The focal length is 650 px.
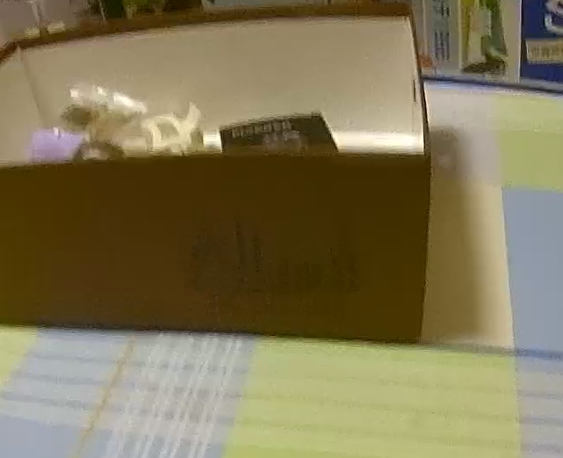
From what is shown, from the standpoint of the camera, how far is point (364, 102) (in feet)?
1.747

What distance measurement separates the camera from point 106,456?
309 millimetres

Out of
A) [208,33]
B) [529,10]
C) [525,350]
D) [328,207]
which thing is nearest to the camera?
[328,207]

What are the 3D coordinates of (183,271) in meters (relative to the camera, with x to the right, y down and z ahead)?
(-0.053, 0.022, 0.350)

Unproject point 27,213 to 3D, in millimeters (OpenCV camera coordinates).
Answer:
(-137, -12, 341)

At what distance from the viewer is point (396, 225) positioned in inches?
12.30

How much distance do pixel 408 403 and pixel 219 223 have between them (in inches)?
5.21

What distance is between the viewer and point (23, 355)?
37.6 cm

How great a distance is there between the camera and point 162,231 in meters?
0.336

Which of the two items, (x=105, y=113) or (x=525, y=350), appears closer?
(x=525, y=350)

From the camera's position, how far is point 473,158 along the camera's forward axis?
1.697 feet

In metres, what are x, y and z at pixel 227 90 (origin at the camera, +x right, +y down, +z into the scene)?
(-0.042, -0.117, 0.544)

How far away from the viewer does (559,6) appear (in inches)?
22.06

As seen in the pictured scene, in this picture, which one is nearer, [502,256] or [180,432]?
[180,432]

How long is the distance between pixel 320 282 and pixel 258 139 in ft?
0.528

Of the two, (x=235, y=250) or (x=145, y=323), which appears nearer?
(x=235, y=250)

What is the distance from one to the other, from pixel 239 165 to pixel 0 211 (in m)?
0.140

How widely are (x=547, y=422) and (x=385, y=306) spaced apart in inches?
4.13

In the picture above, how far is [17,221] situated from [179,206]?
0.321 feet

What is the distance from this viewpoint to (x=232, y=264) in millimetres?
342

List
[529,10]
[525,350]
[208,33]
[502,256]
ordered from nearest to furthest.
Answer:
1. [525,350]
2. [502,256]
3. [208,33]
4. [529,10]

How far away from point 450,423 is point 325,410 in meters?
0.064

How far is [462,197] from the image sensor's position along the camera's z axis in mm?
471
